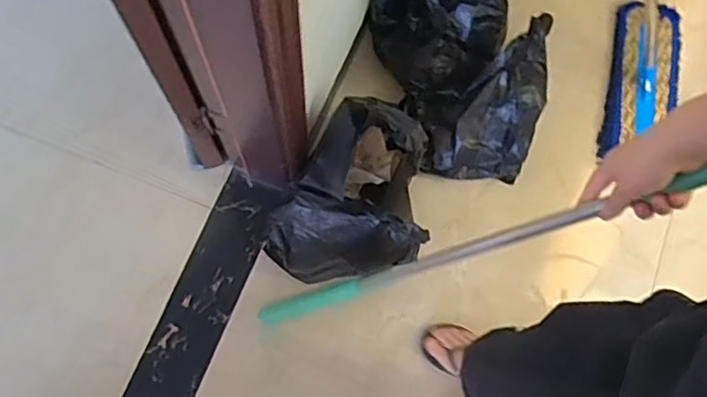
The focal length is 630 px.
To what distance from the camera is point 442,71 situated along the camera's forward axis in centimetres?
127.2

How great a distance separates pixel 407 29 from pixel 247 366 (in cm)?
78.6

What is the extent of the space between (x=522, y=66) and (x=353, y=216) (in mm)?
493

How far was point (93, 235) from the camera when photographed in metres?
1.42

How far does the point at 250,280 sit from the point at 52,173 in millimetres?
546

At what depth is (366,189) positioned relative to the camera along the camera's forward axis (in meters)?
1.33

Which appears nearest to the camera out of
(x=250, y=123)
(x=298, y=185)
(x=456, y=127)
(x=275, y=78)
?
(x=275, y=78)

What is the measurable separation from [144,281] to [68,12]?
0.57m

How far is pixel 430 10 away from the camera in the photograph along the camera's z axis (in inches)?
51.76

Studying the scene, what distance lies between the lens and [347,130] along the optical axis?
1.16 m

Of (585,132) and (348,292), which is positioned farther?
(585,132)

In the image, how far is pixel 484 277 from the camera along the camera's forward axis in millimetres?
1363

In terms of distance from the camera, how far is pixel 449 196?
1.38 meters

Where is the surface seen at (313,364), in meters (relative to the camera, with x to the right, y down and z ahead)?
(-0.081, 0.340, 1.283)

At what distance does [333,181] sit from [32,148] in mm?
759

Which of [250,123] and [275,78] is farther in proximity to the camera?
[250,123]

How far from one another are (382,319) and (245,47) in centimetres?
71.7

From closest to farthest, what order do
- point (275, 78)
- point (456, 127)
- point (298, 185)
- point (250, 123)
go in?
point (275, 78) → point (250, 123) → point (298, 185) → point (456, 127)

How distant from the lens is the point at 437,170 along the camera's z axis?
54.92 inches

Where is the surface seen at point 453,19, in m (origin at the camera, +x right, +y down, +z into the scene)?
(0.213, -0.382, 1.334)

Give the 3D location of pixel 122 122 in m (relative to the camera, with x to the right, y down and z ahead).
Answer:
(-0.507, -0.167, 1.374)

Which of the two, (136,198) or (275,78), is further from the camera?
(136,198)

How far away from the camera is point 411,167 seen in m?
1.30
